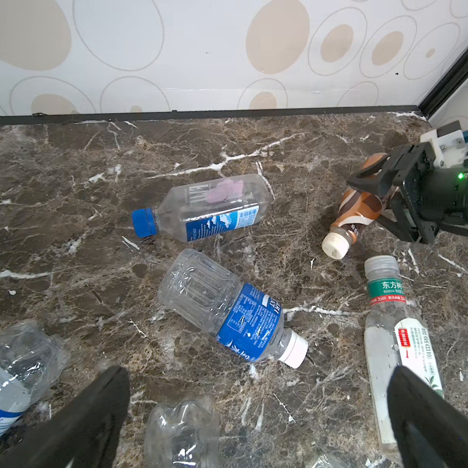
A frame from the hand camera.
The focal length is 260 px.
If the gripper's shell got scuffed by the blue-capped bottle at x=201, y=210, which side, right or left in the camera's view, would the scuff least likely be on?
Right.
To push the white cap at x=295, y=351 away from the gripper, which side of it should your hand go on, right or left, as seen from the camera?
Left.
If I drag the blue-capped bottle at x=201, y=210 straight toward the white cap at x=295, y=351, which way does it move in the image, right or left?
Right.
